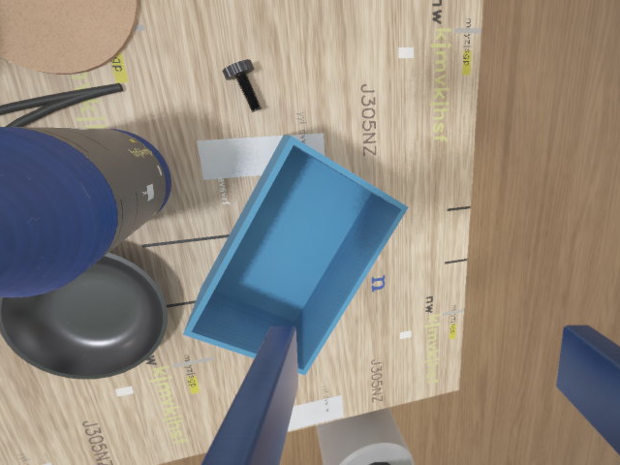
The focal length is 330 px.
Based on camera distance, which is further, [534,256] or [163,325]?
[534,256]

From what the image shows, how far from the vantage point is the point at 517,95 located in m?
0.864

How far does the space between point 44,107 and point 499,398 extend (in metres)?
1.480

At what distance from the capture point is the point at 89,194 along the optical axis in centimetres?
13.3

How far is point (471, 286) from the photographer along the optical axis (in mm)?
1020

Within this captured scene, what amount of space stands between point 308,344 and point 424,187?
153 mm

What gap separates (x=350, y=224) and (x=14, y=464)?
12.62 inches

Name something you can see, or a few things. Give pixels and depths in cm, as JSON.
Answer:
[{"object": "bottle", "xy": [37, 204], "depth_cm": 11.8}, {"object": "bin", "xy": [294, 255], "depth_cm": 26.4}, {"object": "bowl", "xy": [88, 322], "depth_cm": 25.7}, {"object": "bolt", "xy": [241, 75], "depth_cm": 21.5}]

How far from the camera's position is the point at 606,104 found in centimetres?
90.6

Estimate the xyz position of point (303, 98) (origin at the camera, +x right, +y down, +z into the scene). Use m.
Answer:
(-0.003, -0.094, 0.235)

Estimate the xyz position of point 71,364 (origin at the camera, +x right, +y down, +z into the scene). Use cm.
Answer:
(-16.5, 9.3, 25.4)

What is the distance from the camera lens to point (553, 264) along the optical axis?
3.425 ft

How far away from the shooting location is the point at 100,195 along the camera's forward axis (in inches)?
5.47

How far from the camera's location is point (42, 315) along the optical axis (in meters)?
0.249

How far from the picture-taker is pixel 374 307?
0.292 meters

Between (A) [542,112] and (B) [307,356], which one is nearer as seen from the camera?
(B) [307,356]

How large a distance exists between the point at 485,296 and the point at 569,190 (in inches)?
16.86

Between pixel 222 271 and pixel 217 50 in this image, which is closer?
pixel 222 271
